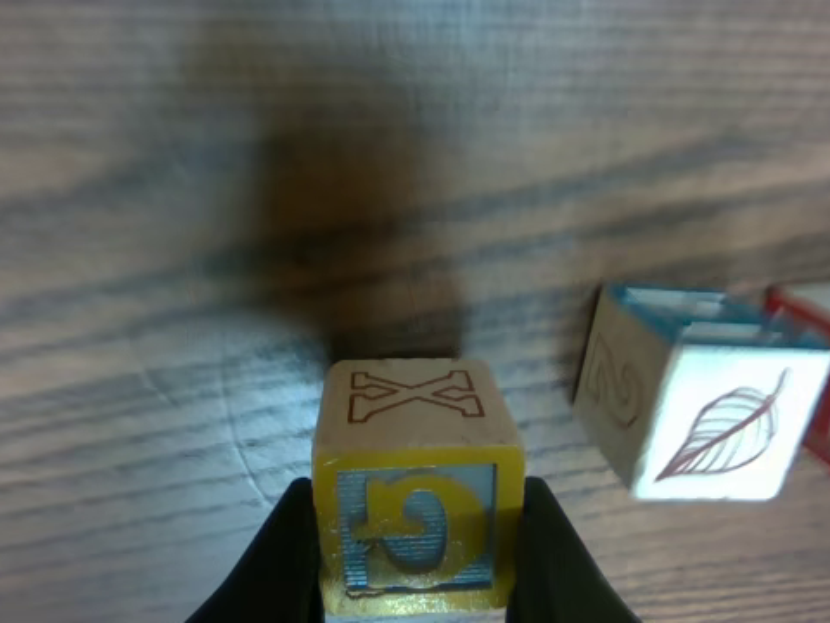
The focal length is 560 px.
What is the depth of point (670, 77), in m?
0.102
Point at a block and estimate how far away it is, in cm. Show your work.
Position in the image: (419, 457)
Edges: (315, 487), (523, 487)
Span in the image = 523 - 315 = 208 px
Physical span ~ 2.9 cm
Depth = focal length * physical span / span in the image = 560 * 2.9 / 208 = 7.8 cm
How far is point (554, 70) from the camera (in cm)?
9.9
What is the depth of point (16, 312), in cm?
10.6
